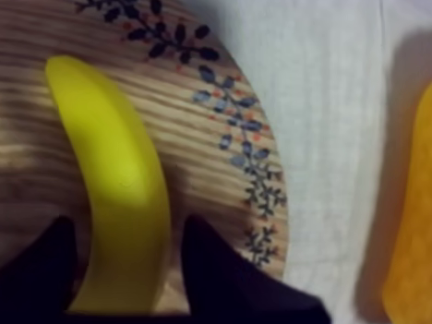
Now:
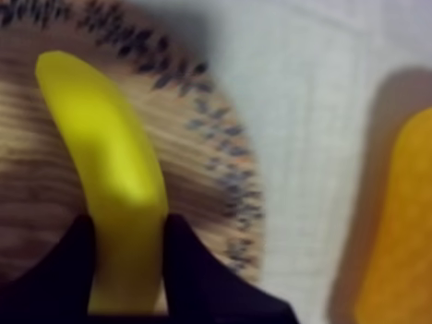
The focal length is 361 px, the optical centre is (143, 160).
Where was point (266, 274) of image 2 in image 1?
[290, 265]
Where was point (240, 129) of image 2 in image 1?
[253, 100]
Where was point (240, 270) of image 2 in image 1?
[263, 265]
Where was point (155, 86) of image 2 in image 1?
[151, 54]
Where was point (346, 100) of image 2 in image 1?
[364, 64]
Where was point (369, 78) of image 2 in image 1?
[386, 39]
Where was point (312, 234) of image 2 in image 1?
[337, 217]
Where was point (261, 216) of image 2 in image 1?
[283, 200]
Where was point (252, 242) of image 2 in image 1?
[275, 231]
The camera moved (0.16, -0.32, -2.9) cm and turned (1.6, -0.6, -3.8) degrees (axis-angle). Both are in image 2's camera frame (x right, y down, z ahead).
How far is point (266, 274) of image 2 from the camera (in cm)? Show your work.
Same point in image 1: (290, 265)
Lens distortion: too large to triangulate
Depth by eye ~ 20.9 cm
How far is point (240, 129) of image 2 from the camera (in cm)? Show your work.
Same point in image 1: (253, 100)
Lens distortion: too large to triangulate
Depth by eye ~ 18.0 cm
